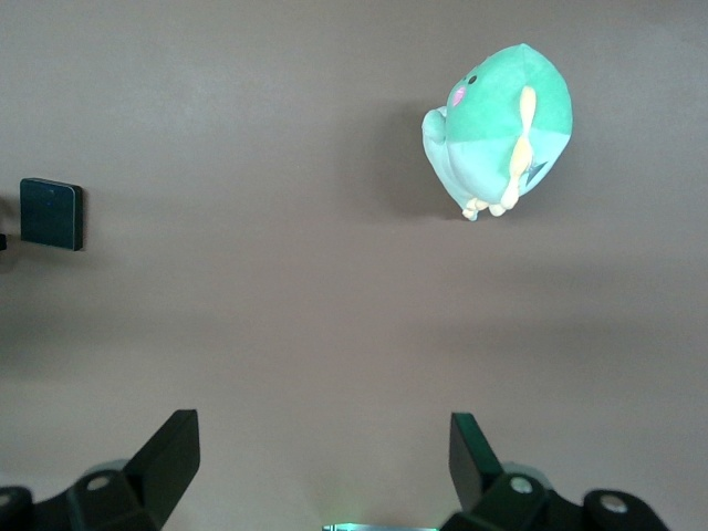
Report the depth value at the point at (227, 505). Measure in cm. Approximately 64.2 centimetres.
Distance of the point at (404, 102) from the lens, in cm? 50.0 centimetres or so.
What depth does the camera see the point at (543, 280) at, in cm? The depth is 53.5 centimetres.
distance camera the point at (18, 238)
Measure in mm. I'd say 567 millimetres.
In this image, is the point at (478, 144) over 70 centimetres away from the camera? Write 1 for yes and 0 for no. 0
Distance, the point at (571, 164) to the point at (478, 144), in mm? That's roughly 217 millimetres.
